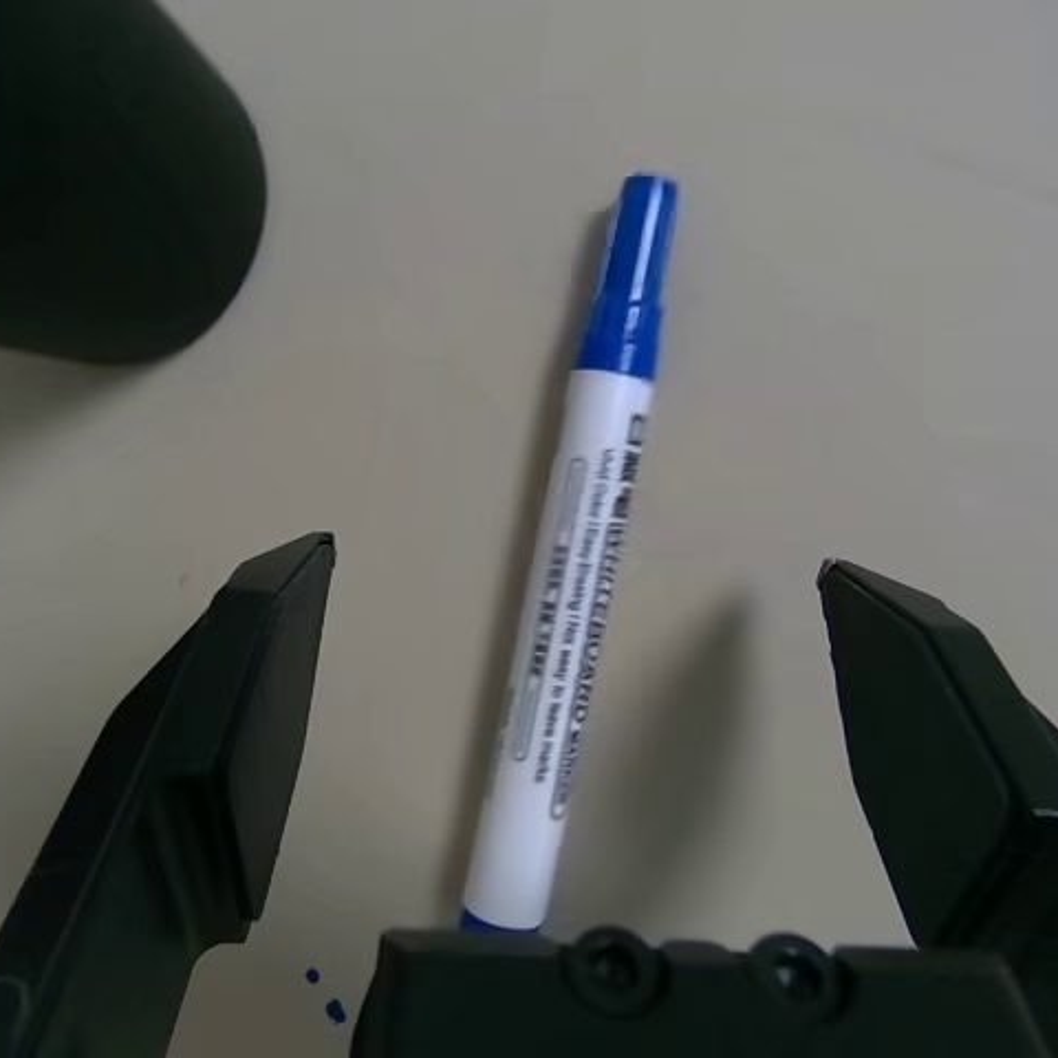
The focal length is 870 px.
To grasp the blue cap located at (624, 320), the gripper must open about 11mm.
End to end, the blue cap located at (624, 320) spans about 35mm.
